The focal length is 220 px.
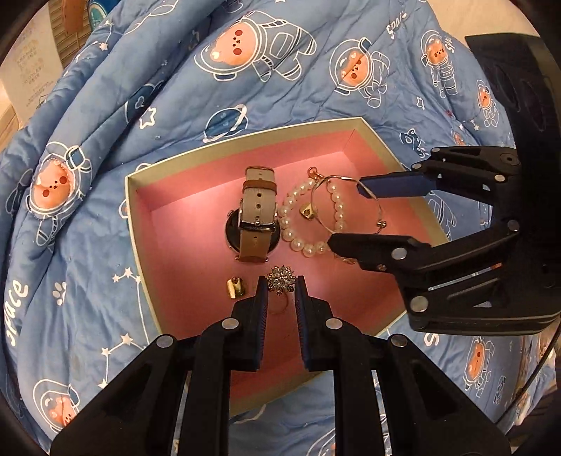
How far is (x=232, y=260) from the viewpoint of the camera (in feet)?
0.482

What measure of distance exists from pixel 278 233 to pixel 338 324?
8.8 cm

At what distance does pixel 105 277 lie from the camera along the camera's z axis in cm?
11.7

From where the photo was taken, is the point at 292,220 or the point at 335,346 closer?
the point at 335,346

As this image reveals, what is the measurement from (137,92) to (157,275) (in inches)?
5.85

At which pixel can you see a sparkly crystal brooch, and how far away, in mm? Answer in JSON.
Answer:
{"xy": [279, 277], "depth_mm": 125}

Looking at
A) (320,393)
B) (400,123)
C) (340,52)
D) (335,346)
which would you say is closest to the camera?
(335,346)

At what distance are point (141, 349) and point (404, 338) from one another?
15.2cm

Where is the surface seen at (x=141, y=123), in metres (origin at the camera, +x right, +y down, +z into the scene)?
(-0.123, -0.092, 0.147)

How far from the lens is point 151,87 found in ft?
0.440

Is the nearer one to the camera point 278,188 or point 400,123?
point 278,188

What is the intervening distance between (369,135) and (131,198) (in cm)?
19.1

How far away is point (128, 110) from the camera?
12.7cm

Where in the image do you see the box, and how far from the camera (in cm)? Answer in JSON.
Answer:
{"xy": [137, 207], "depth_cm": 11.4}

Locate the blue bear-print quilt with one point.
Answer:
(105, 105)

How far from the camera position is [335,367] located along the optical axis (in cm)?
6.3

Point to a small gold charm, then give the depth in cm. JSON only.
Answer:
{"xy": [235, 287], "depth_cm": 13.5}

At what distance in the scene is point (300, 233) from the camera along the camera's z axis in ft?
0.537

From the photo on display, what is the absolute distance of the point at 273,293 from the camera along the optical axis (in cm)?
14.3

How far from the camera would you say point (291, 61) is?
6.51 inches

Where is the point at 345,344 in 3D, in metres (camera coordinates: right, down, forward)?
(0.023, 0.042, 0.066)
